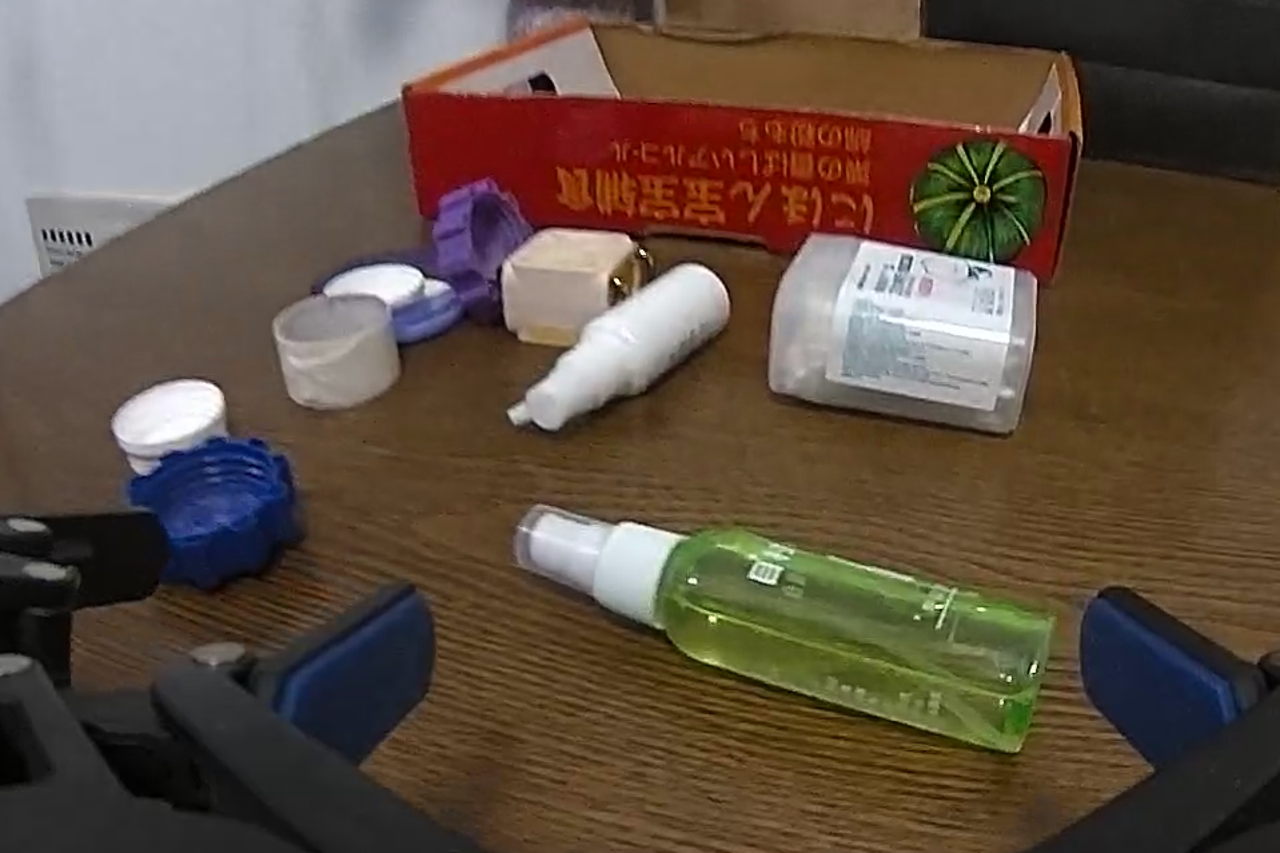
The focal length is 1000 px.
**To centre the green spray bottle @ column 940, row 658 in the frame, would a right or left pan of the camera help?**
right

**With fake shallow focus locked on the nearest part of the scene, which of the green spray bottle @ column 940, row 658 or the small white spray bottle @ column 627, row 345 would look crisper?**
the green spray bottle

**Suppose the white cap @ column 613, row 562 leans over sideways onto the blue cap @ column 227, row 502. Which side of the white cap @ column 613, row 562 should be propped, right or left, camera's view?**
left

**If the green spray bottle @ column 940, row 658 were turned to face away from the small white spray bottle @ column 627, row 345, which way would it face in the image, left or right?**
right

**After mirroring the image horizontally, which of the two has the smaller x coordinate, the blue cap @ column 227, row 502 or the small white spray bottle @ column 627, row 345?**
the small white spray bottle

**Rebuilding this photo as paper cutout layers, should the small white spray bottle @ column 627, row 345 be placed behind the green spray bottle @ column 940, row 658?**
yes

